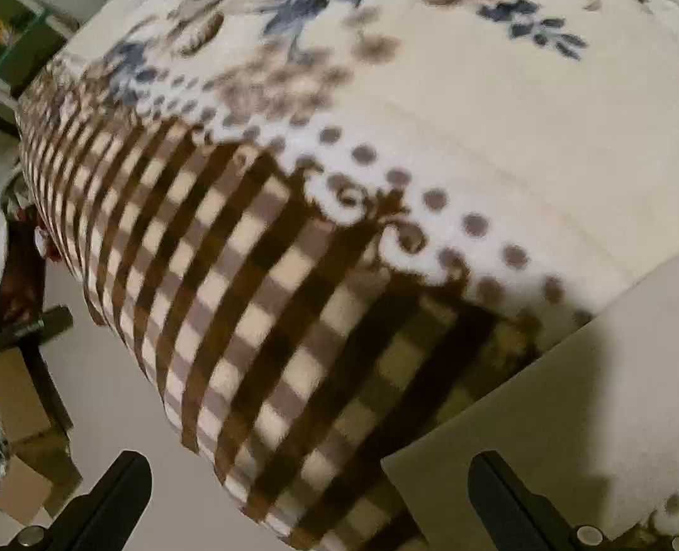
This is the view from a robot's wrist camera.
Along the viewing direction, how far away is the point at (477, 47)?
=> Somewhere near 17.6 cm.
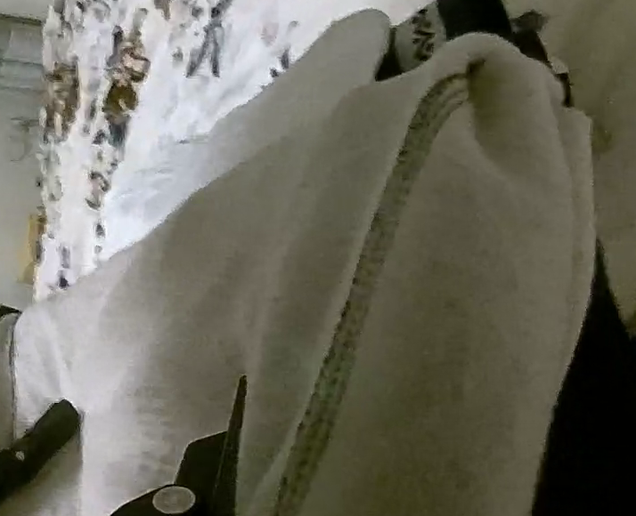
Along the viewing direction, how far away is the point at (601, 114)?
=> Somewhere near 17.4 cm.
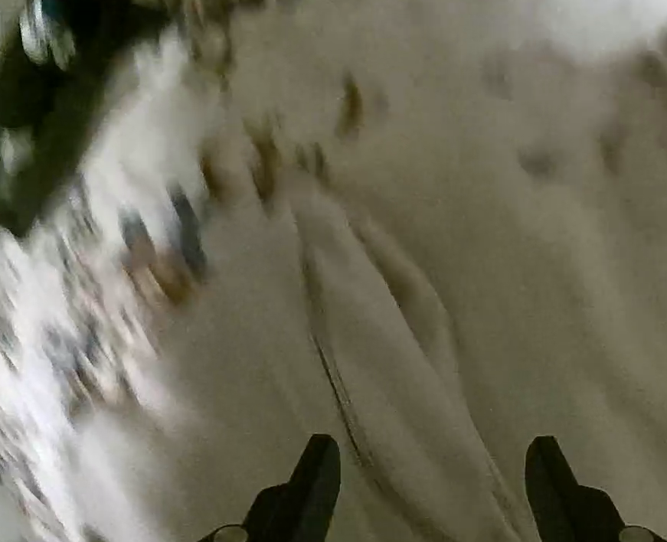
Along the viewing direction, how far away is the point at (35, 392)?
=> Somewhere near 50.1 cm.
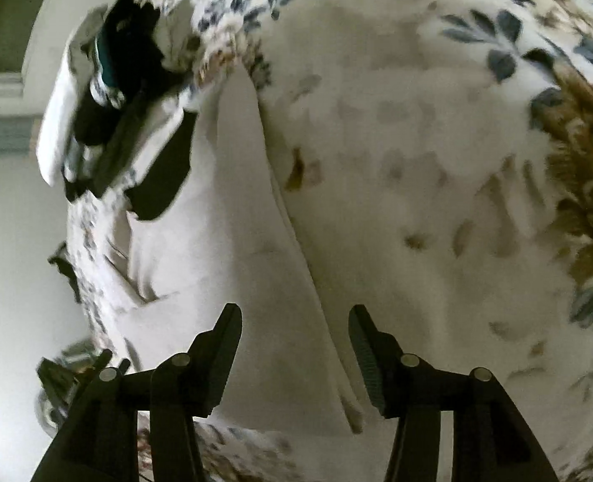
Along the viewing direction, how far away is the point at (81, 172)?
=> Somewhere near 27.8 cm.
